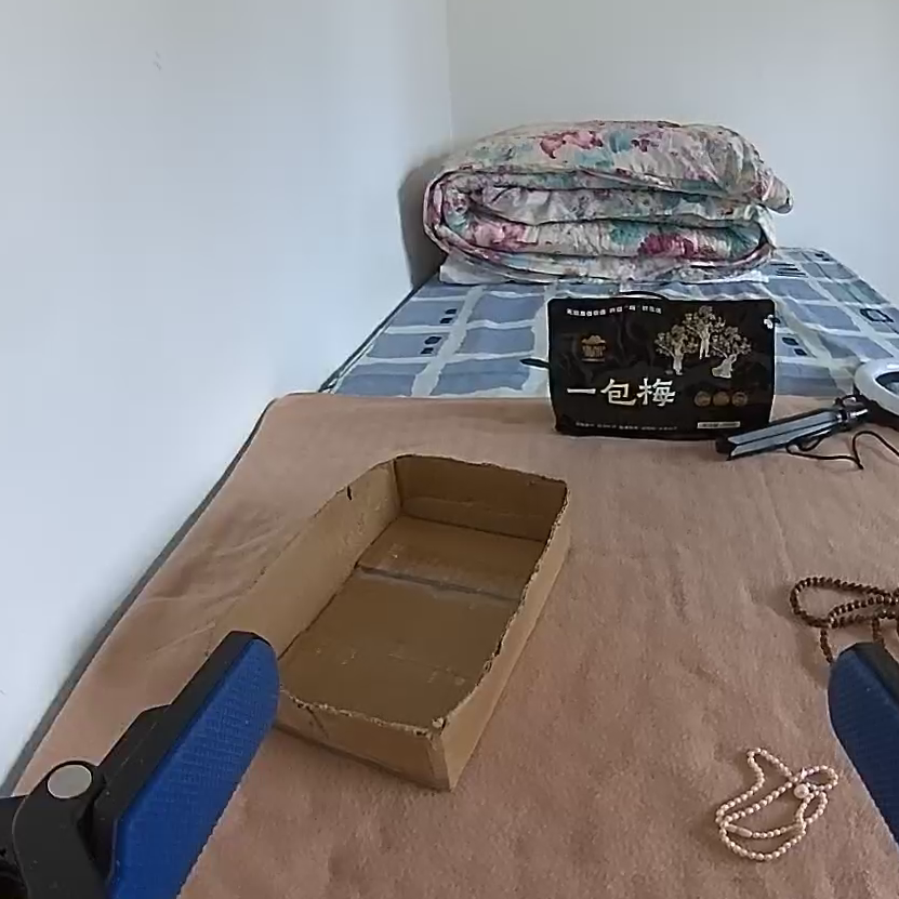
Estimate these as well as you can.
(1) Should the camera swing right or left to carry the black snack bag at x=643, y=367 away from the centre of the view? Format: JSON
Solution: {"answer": "left"}
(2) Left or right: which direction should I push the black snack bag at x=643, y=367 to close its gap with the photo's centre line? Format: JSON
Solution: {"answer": "left"}
